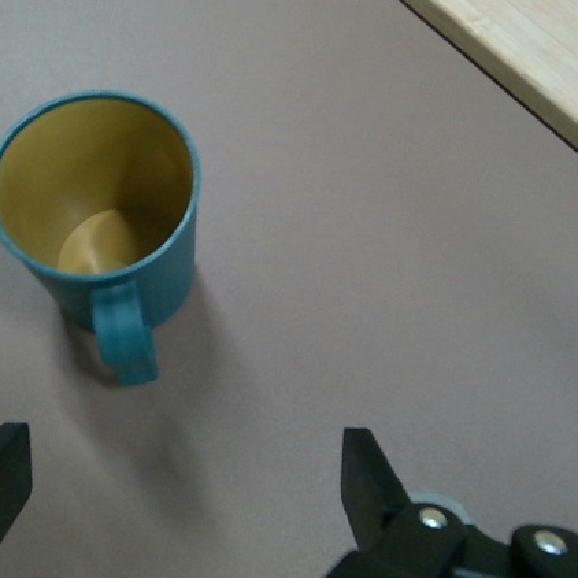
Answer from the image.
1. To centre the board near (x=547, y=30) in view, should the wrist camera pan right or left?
right
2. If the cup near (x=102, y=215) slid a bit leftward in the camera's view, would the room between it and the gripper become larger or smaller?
larger
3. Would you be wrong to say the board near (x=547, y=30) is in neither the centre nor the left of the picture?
no
